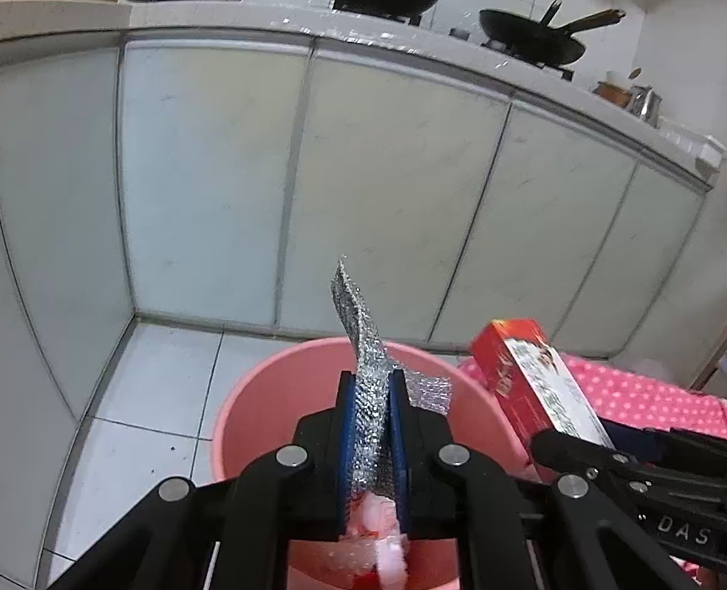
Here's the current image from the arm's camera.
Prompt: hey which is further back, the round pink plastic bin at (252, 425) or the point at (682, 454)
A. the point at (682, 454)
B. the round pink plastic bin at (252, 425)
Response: B

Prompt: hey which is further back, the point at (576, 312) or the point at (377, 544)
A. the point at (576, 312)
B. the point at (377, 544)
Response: A

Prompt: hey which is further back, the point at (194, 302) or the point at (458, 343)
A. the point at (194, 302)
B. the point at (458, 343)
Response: B

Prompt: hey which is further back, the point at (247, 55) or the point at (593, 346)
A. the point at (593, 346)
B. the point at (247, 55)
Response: A

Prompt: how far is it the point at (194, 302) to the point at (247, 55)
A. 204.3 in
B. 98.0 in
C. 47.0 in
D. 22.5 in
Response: D

